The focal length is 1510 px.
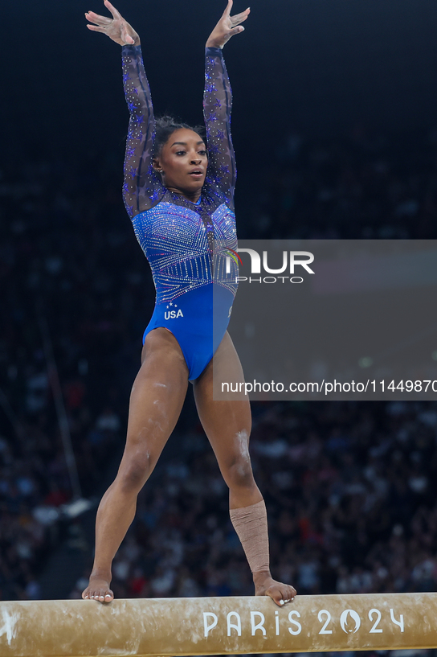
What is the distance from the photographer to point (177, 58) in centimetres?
2068

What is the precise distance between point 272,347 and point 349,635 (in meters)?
6.58

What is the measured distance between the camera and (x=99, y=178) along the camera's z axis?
20.2 metres

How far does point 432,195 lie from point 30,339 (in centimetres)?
532

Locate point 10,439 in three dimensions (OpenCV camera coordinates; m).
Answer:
(-2.47, 1.32, 17.94)

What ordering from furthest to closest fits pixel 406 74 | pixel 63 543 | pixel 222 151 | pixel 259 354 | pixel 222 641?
pixel 406 74 > pixel 63 543 > pixel 259 354 > pixel 222 151 > pixel 222 641

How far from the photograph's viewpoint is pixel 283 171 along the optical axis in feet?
66.5

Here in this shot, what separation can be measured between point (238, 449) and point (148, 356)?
625mm

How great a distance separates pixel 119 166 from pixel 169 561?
262 inches

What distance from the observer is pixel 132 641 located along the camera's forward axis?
6531mm

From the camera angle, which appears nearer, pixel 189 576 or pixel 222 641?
pixel 222 641

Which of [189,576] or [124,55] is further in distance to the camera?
[189,576]

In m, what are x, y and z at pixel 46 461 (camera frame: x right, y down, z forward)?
(-1.99, 1.53, 17.40)

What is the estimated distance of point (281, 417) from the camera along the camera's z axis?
1766cm

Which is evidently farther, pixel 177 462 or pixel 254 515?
pixel 177 462

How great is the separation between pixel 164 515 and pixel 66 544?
121 cm

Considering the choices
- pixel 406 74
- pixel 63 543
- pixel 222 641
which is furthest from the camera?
pixel 406 74

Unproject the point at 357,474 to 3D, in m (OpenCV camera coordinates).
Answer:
(1.50, 1.58, 16.29)

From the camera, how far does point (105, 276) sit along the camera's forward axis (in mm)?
19260

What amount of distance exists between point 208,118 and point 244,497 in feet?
6.52

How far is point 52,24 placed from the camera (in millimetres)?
19724

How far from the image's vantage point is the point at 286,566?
15.1 meters

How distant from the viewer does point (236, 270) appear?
303 inches
